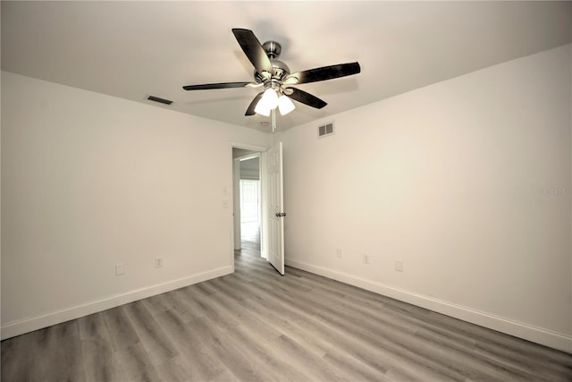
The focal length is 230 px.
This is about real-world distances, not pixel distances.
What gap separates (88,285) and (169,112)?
91.4 inches

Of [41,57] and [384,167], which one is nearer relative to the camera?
[41,57]

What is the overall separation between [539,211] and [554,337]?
105 cm

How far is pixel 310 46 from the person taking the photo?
1854 millimetres

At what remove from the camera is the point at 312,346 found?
78.5 inches

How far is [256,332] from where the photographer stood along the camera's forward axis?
221 centimetres

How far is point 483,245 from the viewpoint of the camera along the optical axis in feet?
7.48

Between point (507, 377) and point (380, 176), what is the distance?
2.07 meters

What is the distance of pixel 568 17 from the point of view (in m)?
1.60

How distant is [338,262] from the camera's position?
11.5ft

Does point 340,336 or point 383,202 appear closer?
point 340,336

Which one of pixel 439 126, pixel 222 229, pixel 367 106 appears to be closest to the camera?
pixel 439 126

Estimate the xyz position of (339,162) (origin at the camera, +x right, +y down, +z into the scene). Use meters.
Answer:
(0.80, -0.43, 3.47)

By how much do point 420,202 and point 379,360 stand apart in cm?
169

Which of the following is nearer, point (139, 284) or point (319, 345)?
point (319, 345)

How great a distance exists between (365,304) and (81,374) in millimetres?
2662

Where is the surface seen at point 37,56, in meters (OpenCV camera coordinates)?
(-2.11, -1.14, 1.97)

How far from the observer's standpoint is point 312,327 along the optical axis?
2.27 metres

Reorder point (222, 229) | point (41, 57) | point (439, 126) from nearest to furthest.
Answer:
point (41, 57) < point (439, 126) < point (222, 229)

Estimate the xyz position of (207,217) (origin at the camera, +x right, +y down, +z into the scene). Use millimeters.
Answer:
(-1223, 419, 3617)

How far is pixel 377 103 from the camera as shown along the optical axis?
3.02 meters

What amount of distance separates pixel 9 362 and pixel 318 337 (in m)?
2.50

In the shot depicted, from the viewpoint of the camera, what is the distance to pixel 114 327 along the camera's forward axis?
230cm
